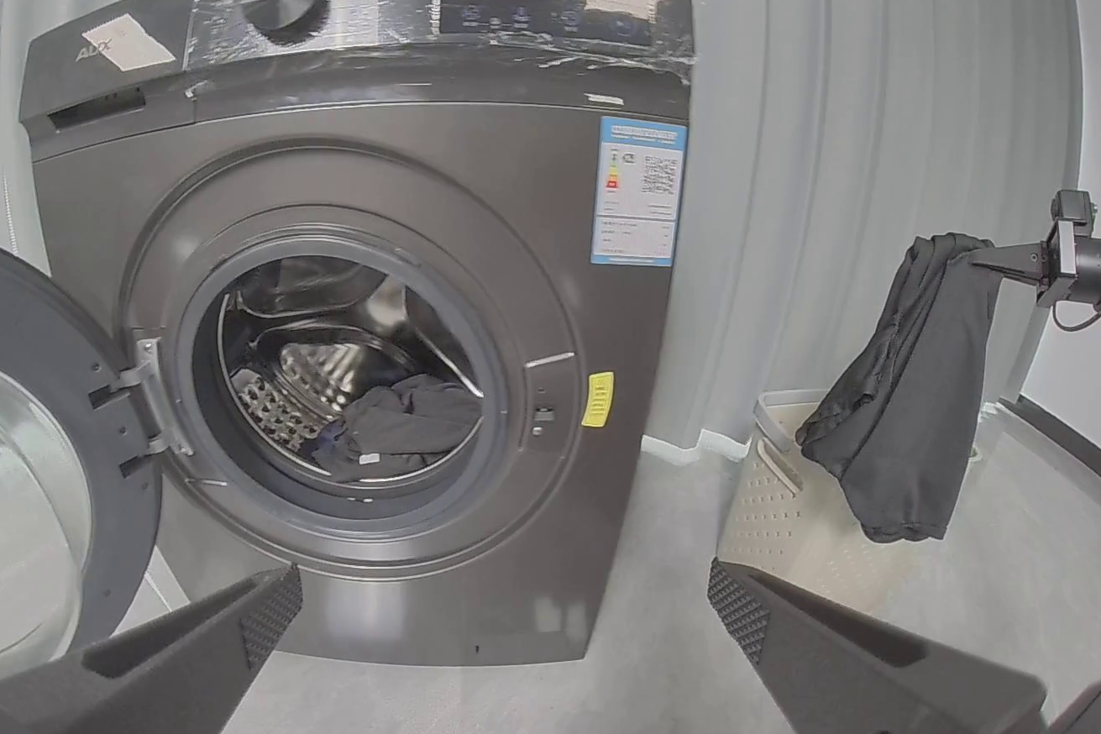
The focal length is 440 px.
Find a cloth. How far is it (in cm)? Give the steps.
Location: (409, 422)
Opposite edges: (371, 390), (420, 468)
Size in pixels = √((420 − 371)² + (468 − 390)²) = 92 px
Real size ≈ 11.3 cm
Distance from the camera = focal length × real size ÷ size in pixels = 440 × 11.3 ÷ 92 = 54.0 cm
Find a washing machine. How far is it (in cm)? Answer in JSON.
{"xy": [359, 207], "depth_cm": 31.3}
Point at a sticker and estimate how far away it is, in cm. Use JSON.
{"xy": [639, 158], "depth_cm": 29.4}
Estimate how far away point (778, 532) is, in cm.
56.1
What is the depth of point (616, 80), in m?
0.269
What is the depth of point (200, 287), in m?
0.326
